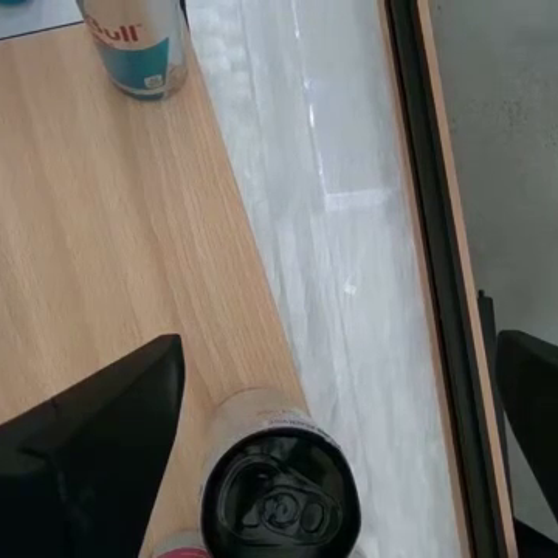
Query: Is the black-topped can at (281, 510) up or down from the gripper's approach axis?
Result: down
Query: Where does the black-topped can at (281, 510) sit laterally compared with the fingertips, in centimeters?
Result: 1.3 centimeters to the left
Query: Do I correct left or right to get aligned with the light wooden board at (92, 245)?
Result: left
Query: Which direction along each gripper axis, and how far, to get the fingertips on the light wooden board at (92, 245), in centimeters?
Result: 13.6 centimeters to the left, then 3.7 centimeters down, then 21.3 centimeters forward
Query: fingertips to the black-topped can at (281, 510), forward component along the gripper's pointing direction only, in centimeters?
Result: 3.0 centimeters
